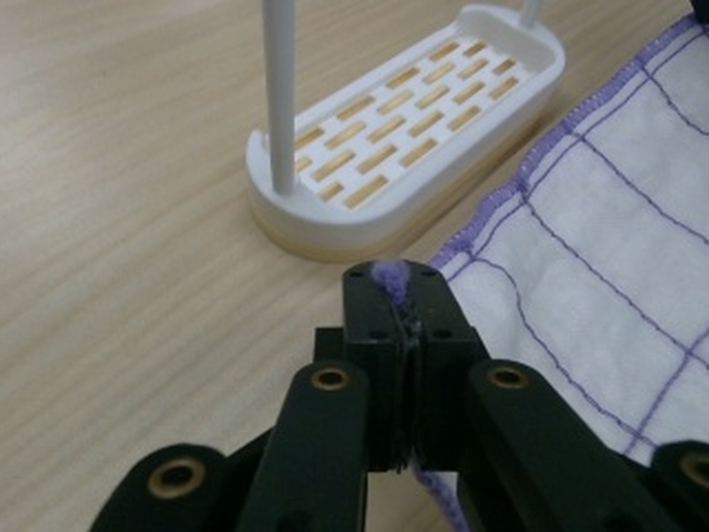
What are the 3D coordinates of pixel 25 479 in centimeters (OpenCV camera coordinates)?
(-9.3, 6.1, 13.5)

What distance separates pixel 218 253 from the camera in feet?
0.590

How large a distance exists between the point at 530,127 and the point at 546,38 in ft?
0.135

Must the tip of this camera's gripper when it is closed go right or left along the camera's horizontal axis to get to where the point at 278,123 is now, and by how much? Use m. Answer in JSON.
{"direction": "left", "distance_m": 0.030}

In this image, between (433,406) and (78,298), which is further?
(78,298)

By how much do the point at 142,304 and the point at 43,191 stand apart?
0.228ft

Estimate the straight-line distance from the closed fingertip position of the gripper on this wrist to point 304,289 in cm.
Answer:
6.7

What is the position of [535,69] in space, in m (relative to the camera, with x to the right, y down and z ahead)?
(0.086, -0.093, 0.229)

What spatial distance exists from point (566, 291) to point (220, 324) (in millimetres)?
127

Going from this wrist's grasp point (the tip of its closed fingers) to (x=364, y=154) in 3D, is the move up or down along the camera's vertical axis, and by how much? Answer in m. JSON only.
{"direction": "up", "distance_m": 0.053}

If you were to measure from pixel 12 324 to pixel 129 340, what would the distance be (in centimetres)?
4.0

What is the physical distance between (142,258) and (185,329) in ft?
0.113

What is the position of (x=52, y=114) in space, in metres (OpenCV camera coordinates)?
(-0.135, -0.068, 0.212)

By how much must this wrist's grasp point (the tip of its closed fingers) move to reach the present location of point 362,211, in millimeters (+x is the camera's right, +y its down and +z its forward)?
(-6, -26, 51)

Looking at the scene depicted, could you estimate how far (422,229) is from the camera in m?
0.192

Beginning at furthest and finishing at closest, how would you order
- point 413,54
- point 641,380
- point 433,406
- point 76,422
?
point 413,54 > point 641,380 > point 76,422 > point 433,406

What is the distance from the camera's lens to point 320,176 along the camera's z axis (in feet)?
0.616

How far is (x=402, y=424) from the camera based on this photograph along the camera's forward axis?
3.33 inches

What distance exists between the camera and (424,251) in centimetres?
18.7

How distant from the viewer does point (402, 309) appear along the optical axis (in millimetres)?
95

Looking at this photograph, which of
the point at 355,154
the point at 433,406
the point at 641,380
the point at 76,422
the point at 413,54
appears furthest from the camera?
the point at 413,54

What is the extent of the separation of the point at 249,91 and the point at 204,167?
51 millimetres

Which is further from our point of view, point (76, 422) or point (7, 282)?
point (7, 282)

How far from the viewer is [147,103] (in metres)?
0.220

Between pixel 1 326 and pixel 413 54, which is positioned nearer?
pixel 1 326

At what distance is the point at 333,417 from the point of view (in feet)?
0.207

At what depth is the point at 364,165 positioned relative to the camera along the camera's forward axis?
0.192m
